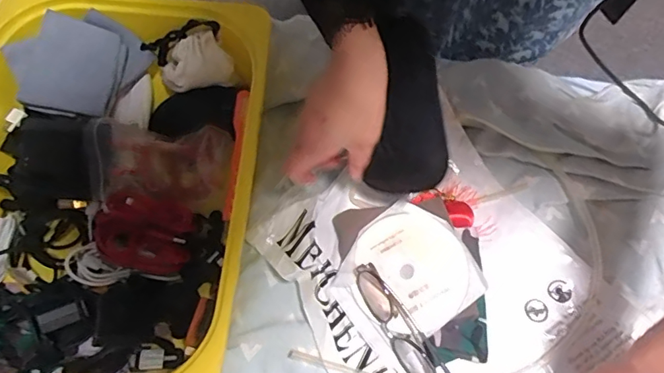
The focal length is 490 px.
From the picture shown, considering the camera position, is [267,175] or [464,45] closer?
[267,175]

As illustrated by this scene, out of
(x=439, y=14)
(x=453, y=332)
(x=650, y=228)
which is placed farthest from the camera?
(x=439, y=14)

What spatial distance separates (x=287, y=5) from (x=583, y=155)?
1.119m

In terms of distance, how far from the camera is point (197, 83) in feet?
1.809

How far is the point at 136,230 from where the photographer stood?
1.637 feet

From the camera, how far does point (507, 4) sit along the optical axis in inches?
22.52

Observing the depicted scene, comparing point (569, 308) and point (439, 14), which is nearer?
point (569, 308)

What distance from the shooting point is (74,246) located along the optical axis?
539mm

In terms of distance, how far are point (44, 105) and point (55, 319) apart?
219 mm

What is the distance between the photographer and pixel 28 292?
500 millimetres

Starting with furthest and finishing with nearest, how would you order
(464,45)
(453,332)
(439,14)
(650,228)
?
(439,14)
(464,45)
(650,228)
(453,332)

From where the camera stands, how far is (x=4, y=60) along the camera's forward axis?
1.734ft

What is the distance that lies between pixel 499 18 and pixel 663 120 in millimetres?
223

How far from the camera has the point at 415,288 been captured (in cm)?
49.8

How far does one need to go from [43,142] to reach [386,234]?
0.355 m

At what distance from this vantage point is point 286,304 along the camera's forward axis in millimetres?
510

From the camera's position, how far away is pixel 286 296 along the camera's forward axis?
1.684 feet

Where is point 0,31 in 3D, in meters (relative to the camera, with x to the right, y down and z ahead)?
(-0.355, -0.167, 0.526)

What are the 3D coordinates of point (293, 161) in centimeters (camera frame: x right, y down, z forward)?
(-3.5, -2.3, 44.5)

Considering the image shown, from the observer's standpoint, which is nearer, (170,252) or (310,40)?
(170,252)

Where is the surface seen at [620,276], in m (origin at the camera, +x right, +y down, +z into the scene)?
(0.309, 0.096, 0.525)

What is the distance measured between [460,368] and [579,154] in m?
0.277

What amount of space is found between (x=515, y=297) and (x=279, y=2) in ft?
3.988
